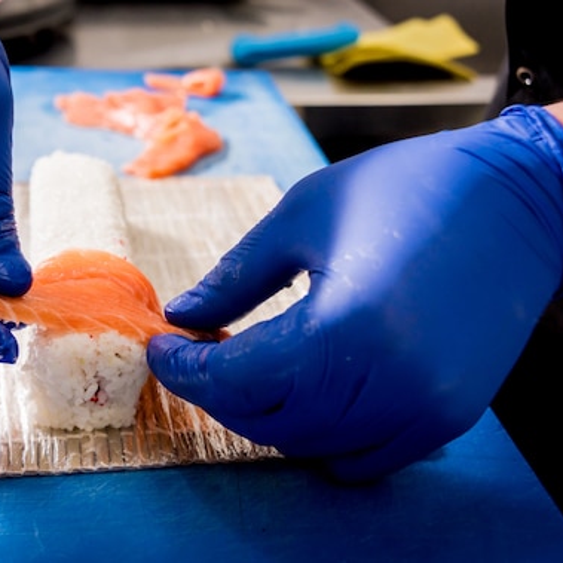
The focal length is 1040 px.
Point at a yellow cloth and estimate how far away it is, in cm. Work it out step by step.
Position in the image: (409, 48)
Opposite edges: (320, 58), (477, 43)
Size in pixels = √((477 - 320)² + (58 - 43)²) = 158 px
Real size ≈ 13.3 cm
Depth = focal length · real size / size in pixels = 1040 · 13.3 / 158 = 87.5 cm
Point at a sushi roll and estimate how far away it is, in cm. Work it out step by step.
Position in the image: (80, 357)
Opposite edges: (72, 155), (86, 428)
Size in pixels = √((86 - 72)² + (428 - 155)²) = 273 px
Real size ≈ 12.9 cm
Depth = focal length · real size / size in pixels = 1040 · 12.9 / 273 = 49.1 cm
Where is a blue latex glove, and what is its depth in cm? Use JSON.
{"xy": [389, 294], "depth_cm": 40.2}
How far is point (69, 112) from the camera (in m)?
0.775
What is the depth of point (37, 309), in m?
0.472
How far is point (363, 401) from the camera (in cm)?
41.7
